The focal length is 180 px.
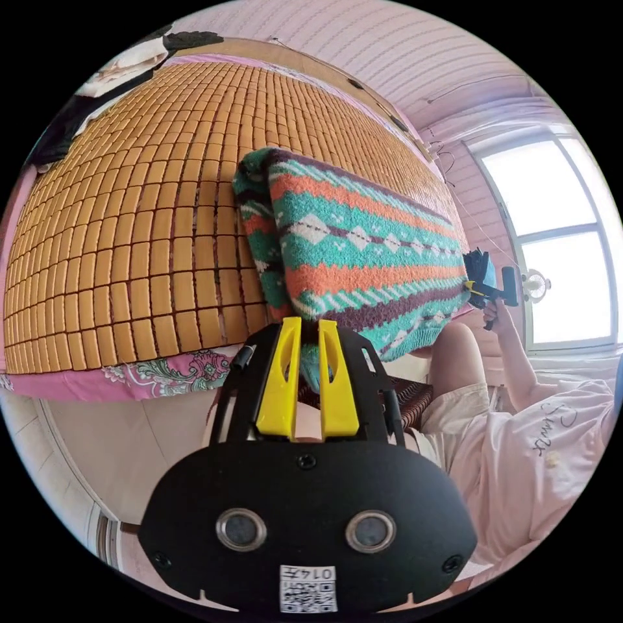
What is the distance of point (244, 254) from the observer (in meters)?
0.196

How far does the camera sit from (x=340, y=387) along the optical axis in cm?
7.6

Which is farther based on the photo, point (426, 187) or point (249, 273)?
point (426, 187)

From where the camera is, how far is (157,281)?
145 mm

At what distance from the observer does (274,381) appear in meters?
0.077

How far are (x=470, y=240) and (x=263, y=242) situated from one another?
198.6 cm

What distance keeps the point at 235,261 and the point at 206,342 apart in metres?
0.094

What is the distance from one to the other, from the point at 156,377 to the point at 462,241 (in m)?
1.414

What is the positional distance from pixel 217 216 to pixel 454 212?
4.610 ft

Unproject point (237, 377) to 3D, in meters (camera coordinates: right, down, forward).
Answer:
(-0.036, 0.027, 0.077)

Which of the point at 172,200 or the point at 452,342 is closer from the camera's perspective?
the point at 172,200

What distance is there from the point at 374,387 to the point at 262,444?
2.04 inches

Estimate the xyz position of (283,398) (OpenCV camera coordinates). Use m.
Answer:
(-0.013, 0.033, 0.070)

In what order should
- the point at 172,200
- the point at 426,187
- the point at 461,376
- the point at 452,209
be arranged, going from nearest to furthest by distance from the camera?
the point at 172,200 < the point at 461,376 < the point at 426,187 < the point at 452,209

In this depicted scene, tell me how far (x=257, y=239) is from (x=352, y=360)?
154 mm

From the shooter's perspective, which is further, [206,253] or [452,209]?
[452,209]

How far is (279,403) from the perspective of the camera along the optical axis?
68 millimetres

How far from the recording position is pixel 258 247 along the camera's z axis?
0.174 meters

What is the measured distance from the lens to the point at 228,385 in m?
0.073

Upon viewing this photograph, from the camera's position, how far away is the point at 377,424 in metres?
0.061

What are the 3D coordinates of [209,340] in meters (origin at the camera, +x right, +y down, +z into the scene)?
(-0.110, 0.023, 0.173)

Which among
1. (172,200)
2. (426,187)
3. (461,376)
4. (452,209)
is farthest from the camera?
(452,209)

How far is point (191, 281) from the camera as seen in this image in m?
0.165
